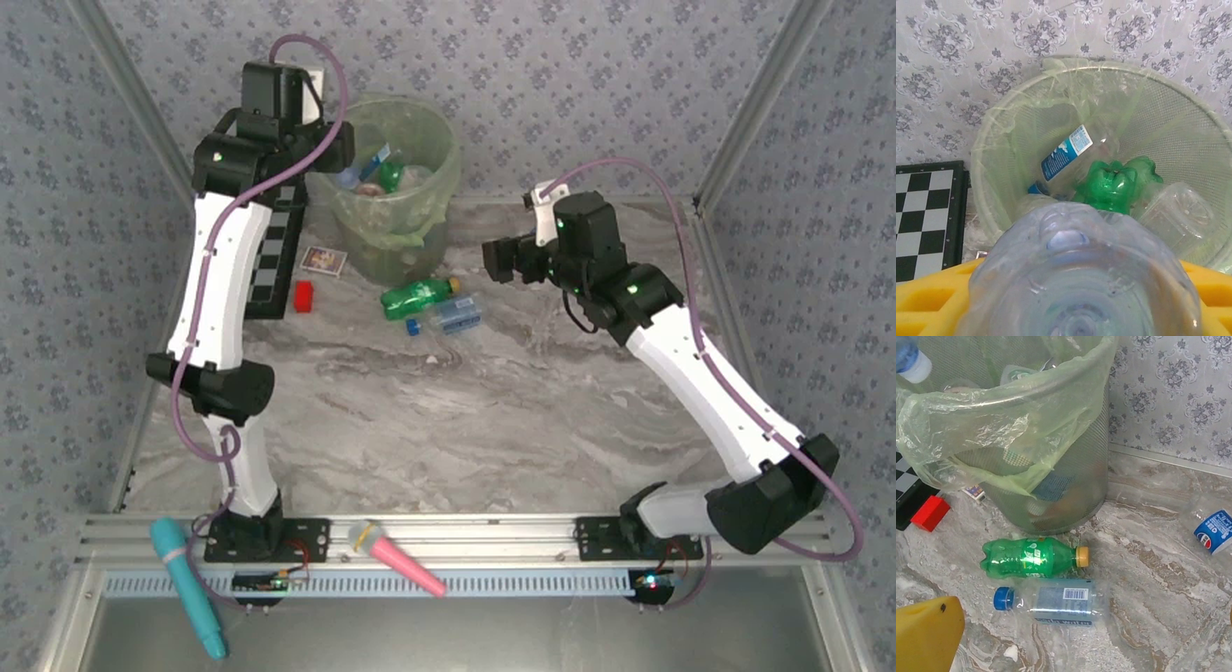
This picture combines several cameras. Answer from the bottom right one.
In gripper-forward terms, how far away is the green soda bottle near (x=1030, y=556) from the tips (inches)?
Approximately 10.0 in.
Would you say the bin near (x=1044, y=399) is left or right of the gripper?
Left.
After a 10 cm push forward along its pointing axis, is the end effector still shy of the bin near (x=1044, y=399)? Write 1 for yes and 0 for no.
1
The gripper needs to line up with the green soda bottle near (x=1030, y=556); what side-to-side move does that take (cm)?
Left by 9.1 cm.
